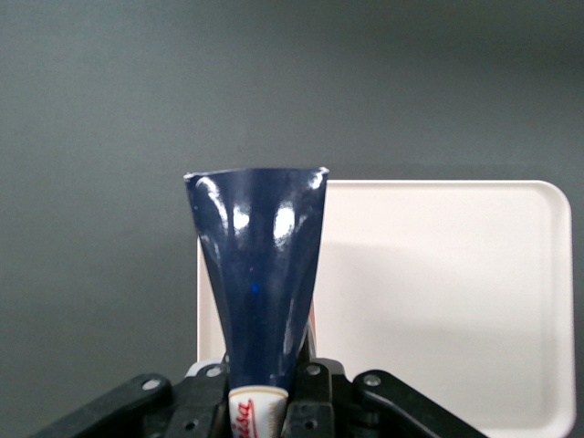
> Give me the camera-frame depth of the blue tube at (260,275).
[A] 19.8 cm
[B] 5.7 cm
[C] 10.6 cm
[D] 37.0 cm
[C] 10.6 cm
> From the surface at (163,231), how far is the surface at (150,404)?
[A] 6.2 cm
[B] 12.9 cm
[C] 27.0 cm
[C] 27.0 cm
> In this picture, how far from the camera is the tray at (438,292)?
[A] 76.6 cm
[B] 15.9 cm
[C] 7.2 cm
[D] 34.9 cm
[D] 34.9 cm
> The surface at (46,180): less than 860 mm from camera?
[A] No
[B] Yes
[B] Yes
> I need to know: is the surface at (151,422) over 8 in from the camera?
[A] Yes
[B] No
[B] No
